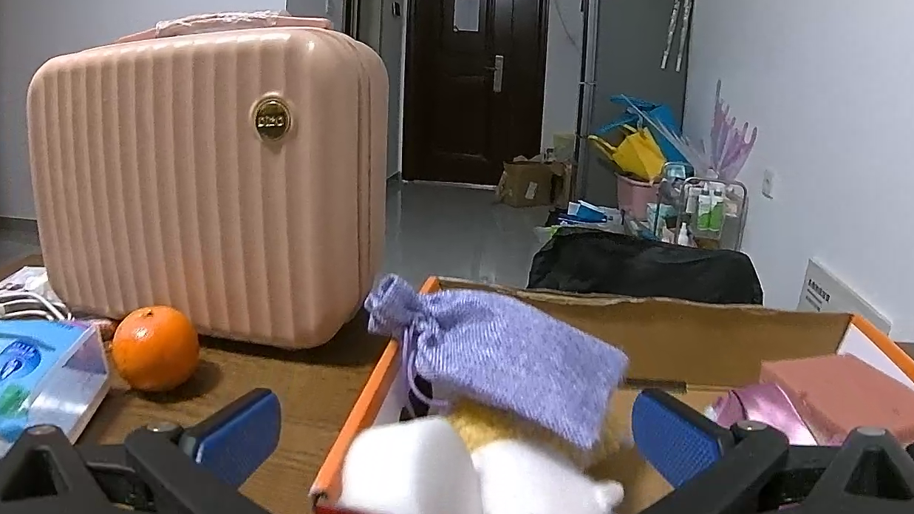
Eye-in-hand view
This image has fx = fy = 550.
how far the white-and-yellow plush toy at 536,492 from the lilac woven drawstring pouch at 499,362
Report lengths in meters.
Roughly 0.058 m.
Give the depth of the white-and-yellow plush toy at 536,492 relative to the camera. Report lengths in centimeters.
About 21.3 cm.
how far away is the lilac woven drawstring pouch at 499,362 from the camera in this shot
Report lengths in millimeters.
It's about 236 mm away.
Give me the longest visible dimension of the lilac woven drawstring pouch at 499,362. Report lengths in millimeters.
121 mm, roughly.
